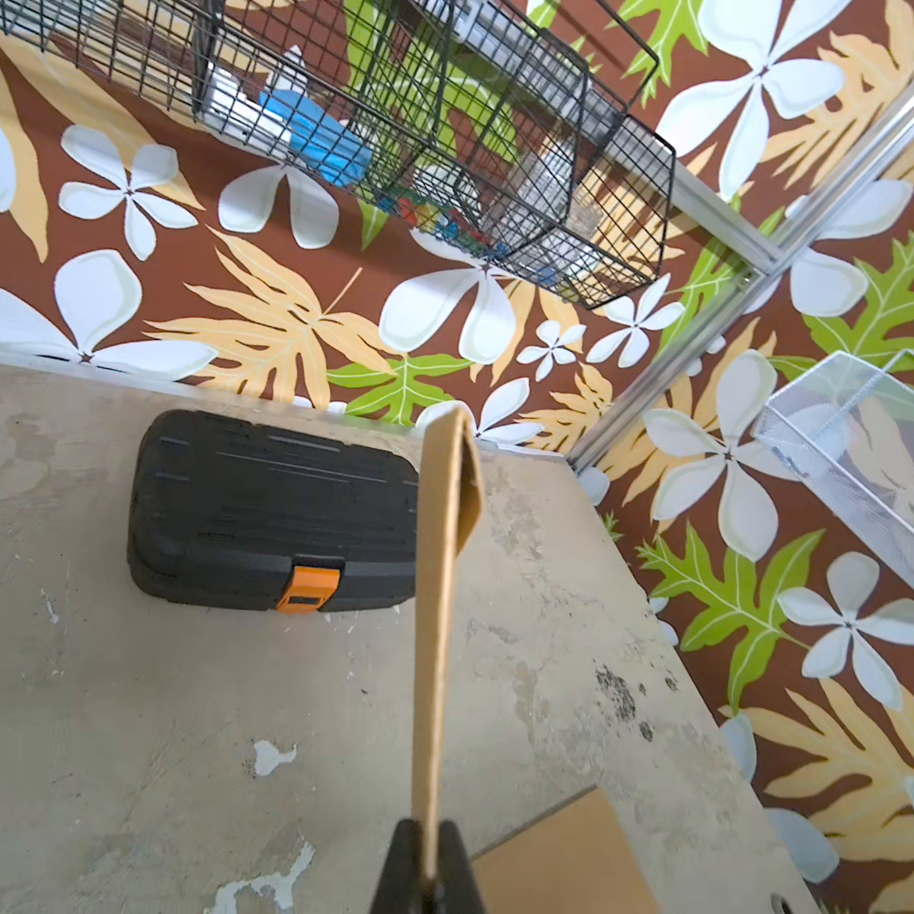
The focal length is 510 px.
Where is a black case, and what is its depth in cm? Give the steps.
Position in the image: (252, 500)
Endpoints: (265, 608), (286, 431)
Span in pixels = sqrt((286 - 265)^2 + (608 - 431)^2) = 178 px
Physical span: about 13.8 cm
Distance from the camera = focal length * physical span / span in pixels = 510 * 13.8 / 178 = 39.5 cm
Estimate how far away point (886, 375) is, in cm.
56.4
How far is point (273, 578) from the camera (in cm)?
36.6
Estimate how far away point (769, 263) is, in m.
0.66
